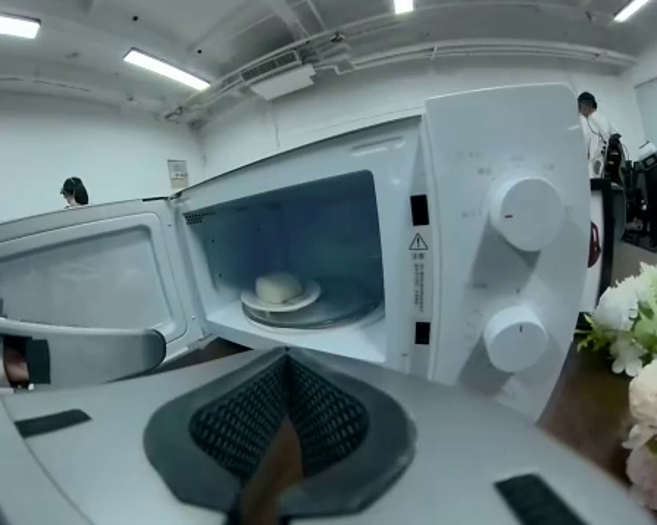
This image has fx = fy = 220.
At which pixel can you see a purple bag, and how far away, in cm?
This image doesn't seem to have a purple bag in it.
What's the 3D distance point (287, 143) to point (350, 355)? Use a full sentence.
The straight-line distance between point (287, 143) and point (350, 355) is 412.3cm.
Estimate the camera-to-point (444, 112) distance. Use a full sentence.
The depth of point (444, 112) is 10.9cm.
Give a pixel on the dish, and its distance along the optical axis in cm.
(296, 306), 30.6cm
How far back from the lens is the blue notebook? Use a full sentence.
I can't answer that: there isn't a blue notebook in the photo.
